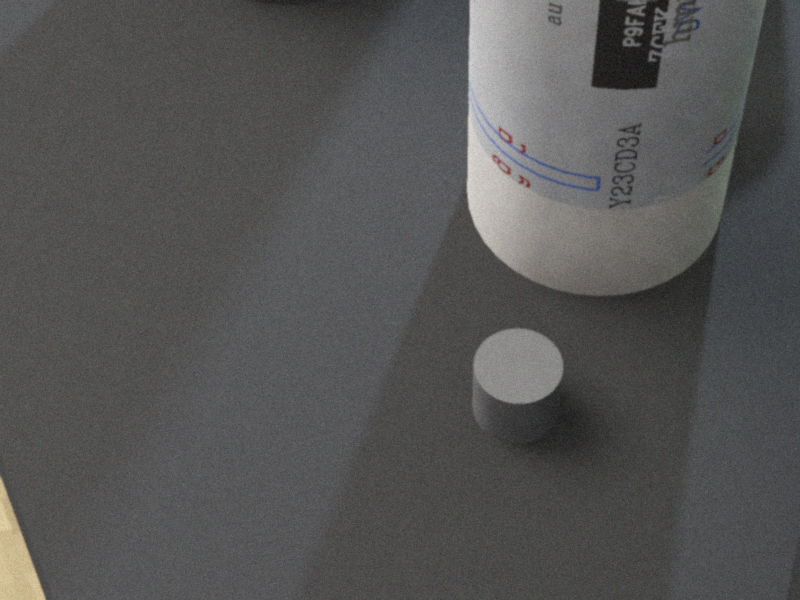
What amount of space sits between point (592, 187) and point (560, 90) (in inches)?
1.43

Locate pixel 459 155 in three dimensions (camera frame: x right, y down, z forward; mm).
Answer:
(18, -44, 535)

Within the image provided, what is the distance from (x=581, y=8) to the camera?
412 millimetres

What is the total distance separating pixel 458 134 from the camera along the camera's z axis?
21.25 inches

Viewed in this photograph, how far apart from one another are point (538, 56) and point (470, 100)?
55 mm

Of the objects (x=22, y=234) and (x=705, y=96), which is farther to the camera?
(x=22, y=234)

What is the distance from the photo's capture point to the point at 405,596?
45.1cm

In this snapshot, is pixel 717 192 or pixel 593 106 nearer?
pixel 593 106

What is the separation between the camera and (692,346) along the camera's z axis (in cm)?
49.3

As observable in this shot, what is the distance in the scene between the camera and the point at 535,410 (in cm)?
46.4

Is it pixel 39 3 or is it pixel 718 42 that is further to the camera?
pixel 39 3

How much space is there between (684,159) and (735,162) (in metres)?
0.076

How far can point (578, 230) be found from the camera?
0.480 metres

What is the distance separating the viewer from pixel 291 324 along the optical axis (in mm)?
500

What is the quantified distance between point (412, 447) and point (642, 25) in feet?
0.437

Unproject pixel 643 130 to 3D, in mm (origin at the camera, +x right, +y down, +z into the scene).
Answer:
(62, -43, 445)

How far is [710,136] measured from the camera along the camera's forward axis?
0.460 metres

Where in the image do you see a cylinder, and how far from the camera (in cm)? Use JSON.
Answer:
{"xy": [517, 385], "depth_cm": 46.3}
